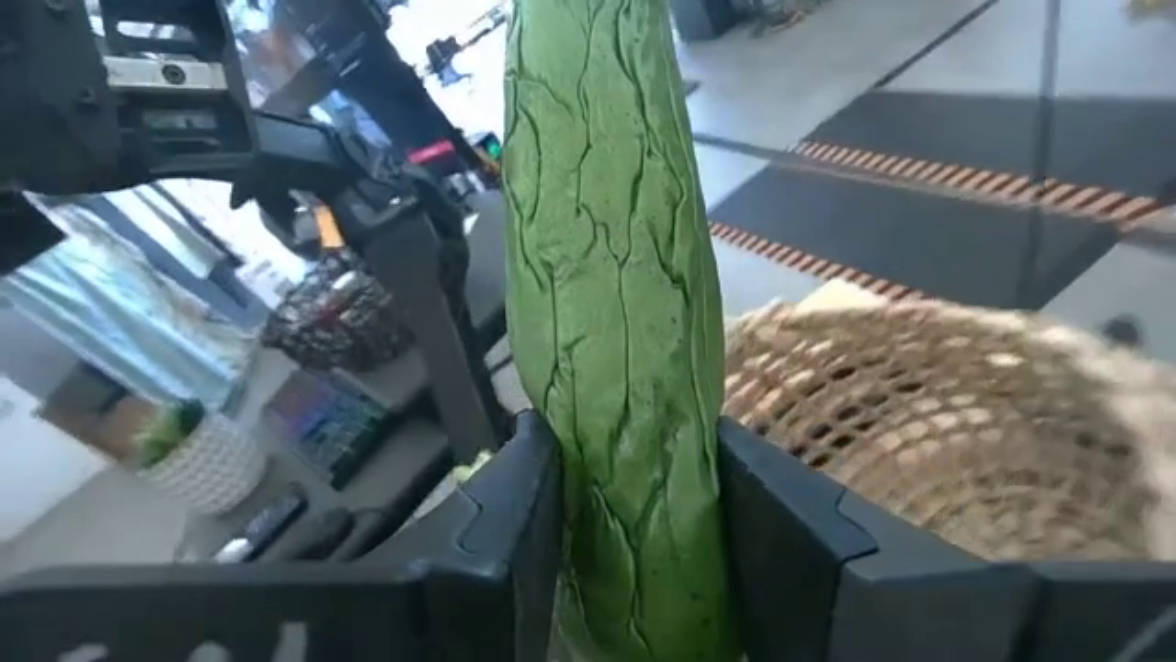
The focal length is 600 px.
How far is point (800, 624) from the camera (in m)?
0.07
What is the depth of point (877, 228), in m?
1.96
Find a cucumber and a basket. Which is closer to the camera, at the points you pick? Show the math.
Cucumber: at (614, 306), depth ≈ 9.5 cm
Basket: at (210, 475), depth ≈ 89.0 cm
Comparison: 9.5 < 89.0
Closer: cucumber
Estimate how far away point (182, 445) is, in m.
0.87
